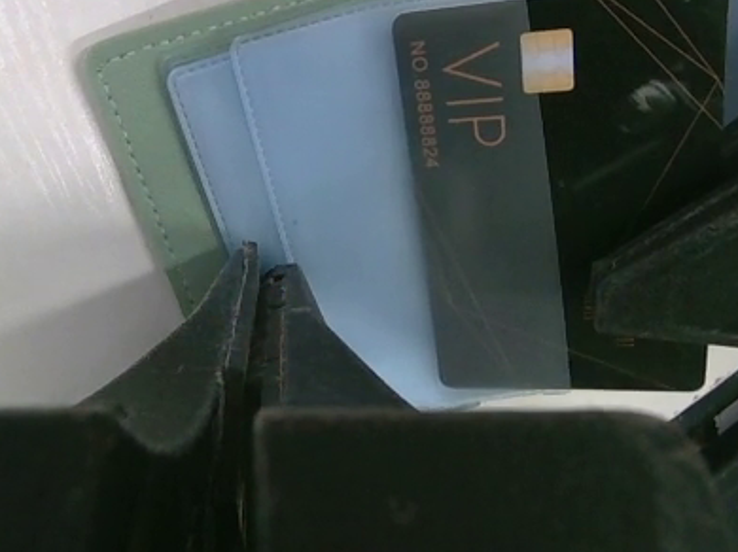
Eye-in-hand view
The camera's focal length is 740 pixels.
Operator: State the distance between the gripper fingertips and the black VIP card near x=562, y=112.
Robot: 6.4 cm
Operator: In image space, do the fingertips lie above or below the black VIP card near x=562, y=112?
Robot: below
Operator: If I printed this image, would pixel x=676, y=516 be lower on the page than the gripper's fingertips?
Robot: yes
